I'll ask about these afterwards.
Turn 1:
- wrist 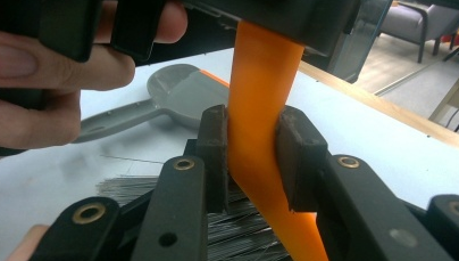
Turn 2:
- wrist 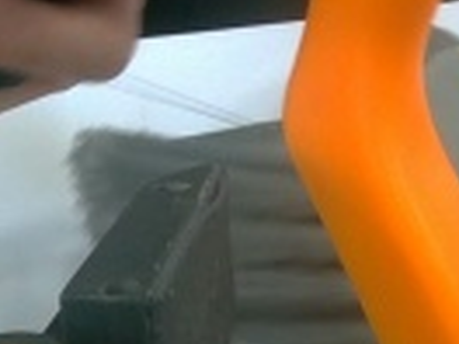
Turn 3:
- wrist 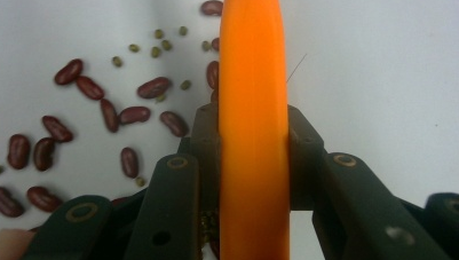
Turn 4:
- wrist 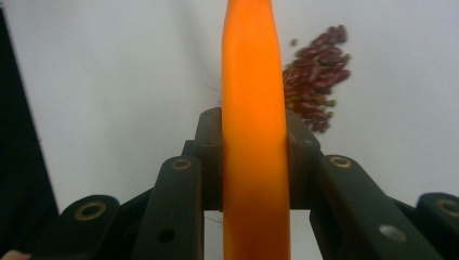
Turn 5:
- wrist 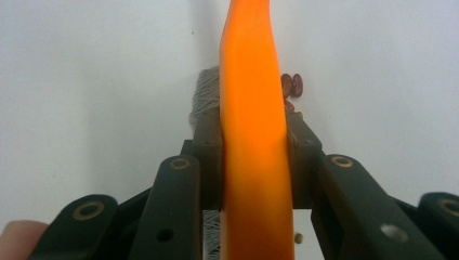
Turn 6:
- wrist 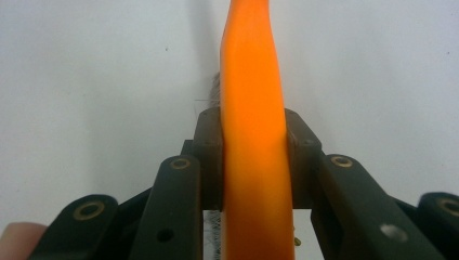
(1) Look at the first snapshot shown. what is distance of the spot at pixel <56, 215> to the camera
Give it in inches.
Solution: 8.3 in
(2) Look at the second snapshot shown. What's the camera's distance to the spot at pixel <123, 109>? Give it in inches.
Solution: 16.3 in
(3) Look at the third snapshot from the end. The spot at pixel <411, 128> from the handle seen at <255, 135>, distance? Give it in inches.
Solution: 6.7 in
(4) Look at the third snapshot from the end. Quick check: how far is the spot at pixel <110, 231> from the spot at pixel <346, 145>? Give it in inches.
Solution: 6.7 in
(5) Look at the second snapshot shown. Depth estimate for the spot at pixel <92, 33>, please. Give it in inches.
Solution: 7.1 in
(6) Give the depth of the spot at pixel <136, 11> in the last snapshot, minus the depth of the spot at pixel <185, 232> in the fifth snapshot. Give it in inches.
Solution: 5.0 in
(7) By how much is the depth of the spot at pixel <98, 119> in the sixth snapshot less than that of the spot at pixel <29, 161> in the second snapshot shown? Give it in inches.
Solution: 9.1 in
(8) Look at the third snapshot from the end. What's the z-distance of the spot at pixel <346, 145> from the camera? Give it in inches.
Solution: 7.0 in
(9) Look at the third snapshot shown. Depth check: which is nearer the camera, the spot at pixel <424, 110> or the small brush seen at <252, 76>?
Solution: The small brush seen at <252, 76>
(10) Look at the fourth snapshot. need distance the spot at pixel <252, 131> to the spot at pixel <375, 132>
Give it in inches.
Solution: 6.0 in
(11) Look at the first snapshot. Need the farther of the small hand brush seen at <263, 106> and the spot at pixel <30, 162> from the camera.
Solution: The spot at pixel <30, 162>
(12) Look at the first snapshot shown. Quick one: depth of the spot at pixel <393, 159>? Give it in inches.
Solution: 12.4 in
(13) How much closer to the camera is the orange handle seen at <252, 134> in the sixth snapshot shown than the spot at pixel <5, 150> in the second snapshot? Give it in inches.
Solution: 12.2 in
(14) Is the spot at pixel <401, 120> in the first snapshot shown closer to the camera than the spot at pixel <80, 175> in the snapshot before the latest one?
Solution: No
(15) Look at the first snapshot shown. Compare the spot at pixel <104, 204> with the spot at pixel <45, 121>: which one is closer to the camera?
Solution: The spot at pixel <104, 204>
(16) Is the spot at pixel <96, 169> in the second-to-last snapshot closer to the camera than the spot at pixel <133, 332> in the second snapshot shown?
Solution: No
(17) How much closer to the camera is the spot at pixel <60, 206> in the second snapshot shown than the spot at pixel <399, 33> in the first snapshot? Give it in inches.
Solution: 99.5 in
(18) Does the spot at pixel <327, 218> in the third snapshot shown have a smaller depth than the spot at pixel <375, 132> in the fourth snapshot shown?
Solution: Yes
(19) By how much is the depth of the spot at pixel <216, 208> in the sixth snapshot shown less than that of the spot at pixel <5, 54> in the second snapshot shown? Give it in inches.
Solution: 3.7 in
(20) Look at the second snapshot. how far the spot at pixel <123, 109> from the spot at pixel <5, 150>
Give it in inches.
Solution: 2.4 in
